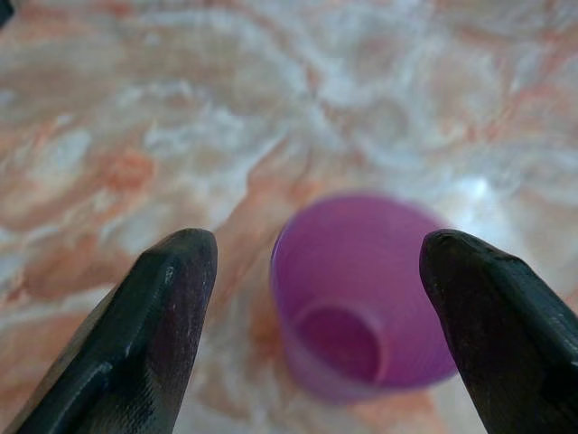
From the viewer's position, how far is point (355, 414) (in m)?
0.18

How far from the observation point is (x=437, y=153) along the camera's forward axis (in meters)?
0.30

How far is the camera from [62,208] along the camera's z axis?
0.790ft

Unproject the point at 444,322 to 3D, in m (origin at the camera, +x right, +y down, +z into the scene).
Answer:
(0.038, 0.026, 0.090)

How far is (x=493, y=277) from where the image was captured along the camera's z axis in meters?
0.07

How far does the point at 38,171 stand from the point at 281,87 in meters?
0.21

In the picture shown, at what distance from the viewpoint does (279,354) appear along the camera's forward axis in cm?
19.1

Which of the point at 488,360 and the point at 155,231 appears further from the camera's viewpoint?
the point at 155,231

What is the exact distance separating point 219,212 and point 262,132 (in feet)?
0.29

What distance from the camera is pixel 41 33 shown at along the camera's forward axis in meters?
0.38

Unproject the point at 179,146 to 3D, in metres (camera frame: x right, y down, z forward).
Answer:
(-0.087, -0.055, 0.284)

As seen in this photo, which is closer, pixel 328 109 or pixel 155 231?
pixel 155 231

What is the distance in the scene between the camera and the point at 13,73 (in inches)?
13.17

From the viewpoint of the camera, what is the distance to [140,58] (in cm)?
36.3

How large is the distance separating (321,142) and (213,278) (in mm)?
211

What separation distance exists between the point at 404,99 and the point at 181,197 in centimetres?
22.7

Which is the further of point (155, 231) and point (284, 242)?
point (155, 231)
